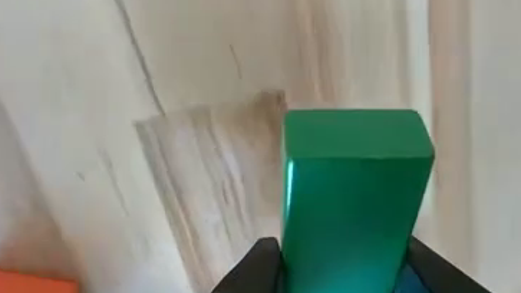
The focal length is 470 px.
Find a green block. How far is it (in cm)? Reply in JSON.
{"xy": [359, 152], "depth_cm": 7.7}
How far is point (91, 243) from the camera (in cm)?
14.8
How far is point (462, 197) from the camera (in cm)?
16.3
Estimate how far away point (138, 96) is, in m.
0.13
